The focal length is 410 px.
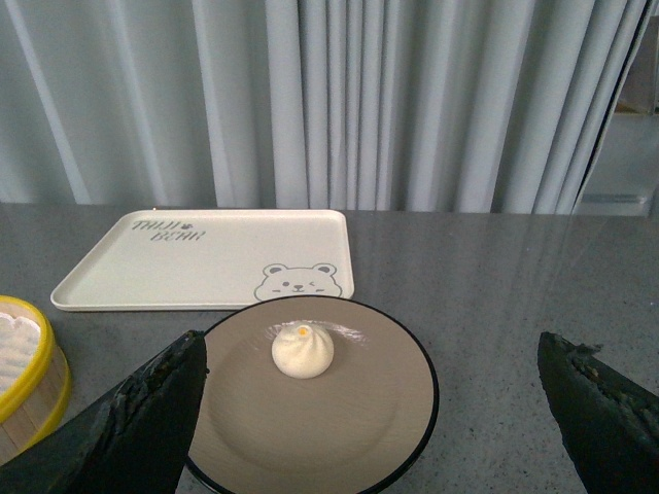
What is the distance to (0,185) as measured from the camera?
0.764 meters

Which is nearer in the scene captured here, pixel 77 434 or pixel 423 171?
pixel 77 434

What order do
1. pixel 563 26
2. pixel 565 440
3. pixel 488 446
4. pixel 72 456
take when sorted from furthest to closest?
pixel 563 26, pixel 488 446, pixel 565 440, pixel 72 456

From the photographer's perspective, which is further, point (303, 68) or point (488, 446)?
point (303, 68)

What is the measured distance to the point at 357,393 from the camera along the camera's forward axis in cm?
36.9

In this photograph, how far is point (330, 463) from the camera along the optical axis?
0.310 metres

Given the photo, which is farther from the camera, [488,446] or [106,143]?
[106,143]

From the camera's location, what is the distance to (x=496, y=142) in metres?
0.687

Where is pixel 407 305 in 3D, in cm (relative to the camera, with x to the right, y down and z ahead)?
(9.6, 6.6, 51.1)

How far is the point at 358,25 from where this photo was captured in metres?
0.589

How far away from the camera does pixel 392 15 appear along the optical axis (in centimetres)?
58.3

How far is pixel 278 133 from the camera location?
2.243 feet

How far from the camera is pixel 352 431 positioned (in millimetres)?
337

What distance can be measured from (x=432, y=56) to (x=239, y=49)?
29.7 cm

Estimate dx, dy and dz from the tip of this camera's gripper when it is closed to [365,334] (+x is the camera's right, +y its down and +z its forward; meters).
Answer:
(0.028, 0.062, 0.317)

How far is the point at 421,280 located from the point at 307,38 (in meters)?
0.391

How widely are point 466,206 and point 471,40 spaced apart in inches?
11.06

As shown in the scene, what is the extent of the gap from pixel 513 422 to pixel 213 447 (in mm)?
255

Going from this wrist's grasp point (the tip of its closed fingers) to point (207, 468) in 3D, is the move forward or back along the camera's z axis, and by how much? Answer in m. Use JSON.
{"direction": "forward", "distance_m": 0.184}

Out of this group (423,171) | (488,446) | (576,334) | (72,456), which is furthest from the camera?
(423,171)

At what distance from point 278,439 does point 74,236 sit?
1.766ft

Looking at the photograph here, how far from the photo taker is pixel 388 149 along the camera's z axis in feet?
2.289

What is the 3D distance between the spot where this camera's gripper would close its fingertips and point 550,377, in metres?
0.044

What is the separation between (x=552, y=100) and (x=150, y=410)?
0.734 meters

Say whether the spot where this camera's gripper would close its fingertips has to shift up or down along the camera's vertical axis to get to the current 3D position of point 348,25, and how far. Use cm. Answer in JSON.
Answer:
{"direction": "up", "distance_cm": 35.2}

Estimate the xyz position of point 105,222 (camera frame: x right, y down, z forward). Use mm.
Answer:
(-393, -51, 714)

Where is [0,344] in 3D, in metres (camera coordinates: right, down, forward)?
(-0.319, 0.089, 0.394)
